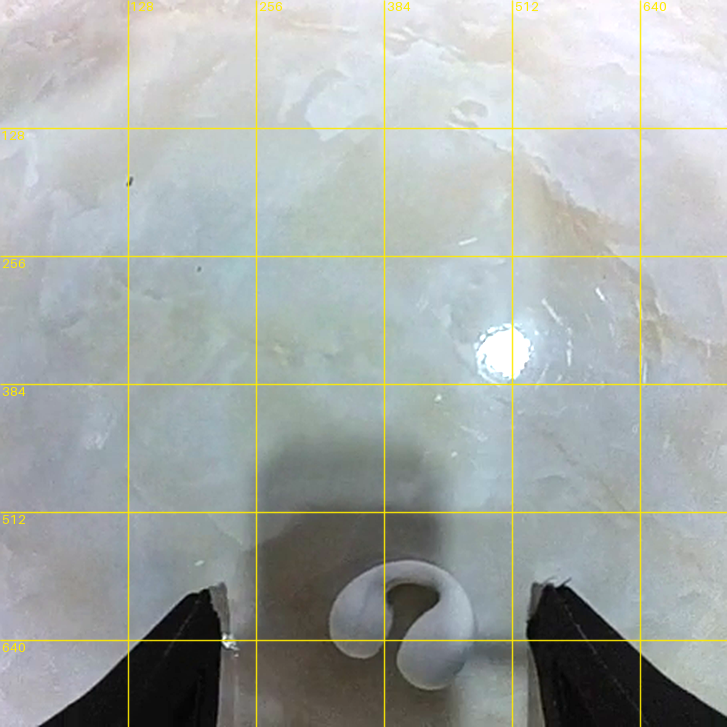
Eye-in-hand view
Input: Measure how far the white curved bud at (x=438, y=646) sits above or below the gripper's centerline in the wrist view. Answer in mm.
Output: 9 down
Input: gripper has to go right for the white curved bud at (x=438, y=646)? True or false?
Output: true
